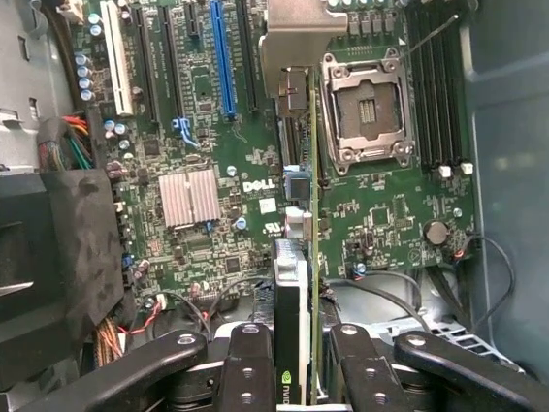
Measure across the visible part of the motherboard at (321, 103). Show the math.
Actual size: about 30.8 cm
Edges: (93, 135), (459, 85)
Apparent size = sqrt((459 - 93)^2 + (135 - 85)^2) = 369 px
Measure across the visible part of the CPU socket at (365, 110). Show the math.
Actual size: about 8.3 cm
Edges: (360, 62), (371, 160)
Apparent size = sqrt((371 - 360)^2 + (160 - 62)^2) = 99 px
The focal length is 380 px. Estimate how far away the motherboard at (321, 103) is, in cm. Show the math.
Depth = focal length * actual size / apparent size = 380 * 30.8 / 369 = 31.7 cm
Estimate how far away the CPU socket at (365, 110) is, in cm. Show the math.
Depth = focal length * actual size / apparent size = 380 * 8.3 / 99 = 31.9 cm
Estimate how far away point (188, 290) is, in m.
0.321
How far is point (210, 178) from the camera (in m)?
0.313
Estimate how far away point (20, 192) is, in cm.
18.2
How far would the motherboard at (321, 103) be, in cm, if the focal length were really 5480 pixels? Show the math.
Depth = focal length * actual size / apparent size = 5480 * 30.8 / 369 = 457.4 cm
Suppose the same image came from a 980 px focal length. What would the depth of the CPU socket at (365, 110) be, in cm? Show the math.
Depth = focal length * actual size / apparent size = 980 * 8.3 / 99 = 82.2 cm
